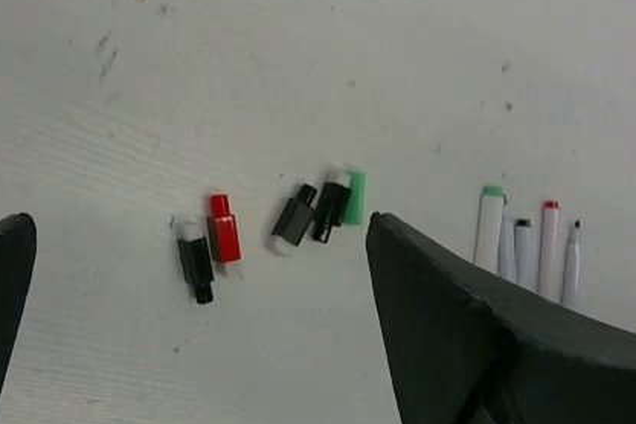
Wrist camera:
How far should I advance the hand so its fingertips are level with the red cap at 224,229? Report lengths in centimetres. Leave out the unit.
8.3
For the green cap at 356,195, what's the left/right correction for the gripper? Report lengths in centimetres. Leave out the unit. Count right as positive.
7.3
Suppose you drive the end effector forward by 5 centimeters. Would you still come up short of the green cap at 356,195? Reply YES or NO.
YES
